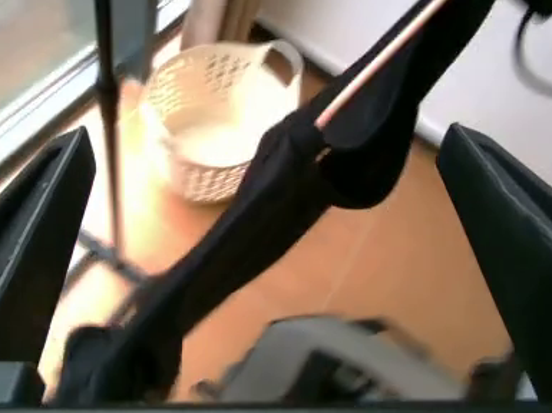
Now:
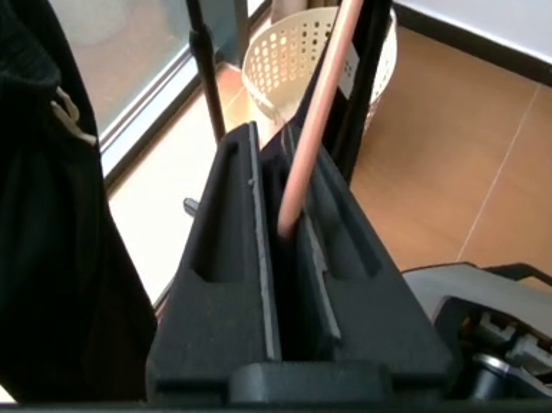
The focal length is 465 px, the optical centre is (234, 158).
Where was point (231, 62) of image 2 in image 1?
[133, 75]
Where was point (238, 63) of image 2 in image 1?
[140, 80]
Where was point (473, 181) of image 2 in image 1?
[347, 230]
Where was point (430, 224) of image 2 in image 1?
[304, 268]
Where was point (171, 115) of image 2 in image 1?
[59, 121]
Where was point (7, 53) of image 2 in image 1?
out of view
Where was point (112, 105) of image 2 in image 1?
out of view
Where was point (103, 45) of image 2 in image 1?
out of view
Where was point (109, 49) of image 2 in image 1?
out of view
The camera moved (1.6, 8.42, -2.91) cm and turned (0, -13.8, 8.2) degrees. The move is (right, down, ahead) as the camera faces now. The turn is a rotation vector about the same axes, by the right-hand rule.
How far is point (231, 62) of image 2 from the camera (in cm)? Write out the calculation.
In image 1: (133, 75)
Lens distortion: small
Corrected for the turn = (133, 75) rotated by (0, 13.8, -8.2) degrees = (236, 84)
Disparity in y = 84 - 62 = 22 px
Pixels from centre = 84 - 158 = -74 px
Depth = (focal length * move down - pixels from centre * move ahead) / disparity = (465 * 8.42 - (-74) * (-2.91)) / 22 = (3915.3 - 215.34) / 22 = 3699.96 / 22 = 168.2 cm
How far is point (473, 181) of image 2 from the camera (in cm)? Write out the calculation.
In image 1: (347, 230)
Lens distortion: small
Corrected for the turn = (347, 230) rotated by (0, 13.8, -8.2) degrees = (486, 210)
Disparity in y = 210 - 181 = 29 px
Pixels from centre = 210 - 158 = 52 px
Depth = (focal length * move down - pixels from centre * move ahead) / disparity = (465 * 8.42 - 52 * (-2.91)) / 29 = (3915.3 - (-151.32)) / 29 = 4066.62 / 29 = 140.2 cm
